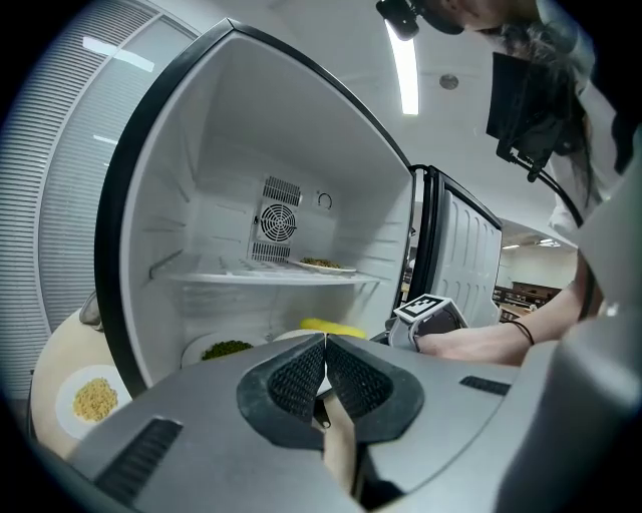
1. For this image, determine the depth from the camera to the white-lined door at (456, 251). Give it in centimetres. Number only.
29.0
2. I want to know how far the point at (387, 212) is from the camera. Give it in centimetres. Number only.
31.8
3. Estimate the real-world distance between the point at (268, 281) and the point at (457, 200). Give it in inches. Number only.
17.0
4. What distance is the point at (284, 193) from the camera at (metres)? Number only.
0.327
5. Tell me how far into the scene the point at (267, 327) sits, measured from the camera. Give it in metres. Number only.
0.340
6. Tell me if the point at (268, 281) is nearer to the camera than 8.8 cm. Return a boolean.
False
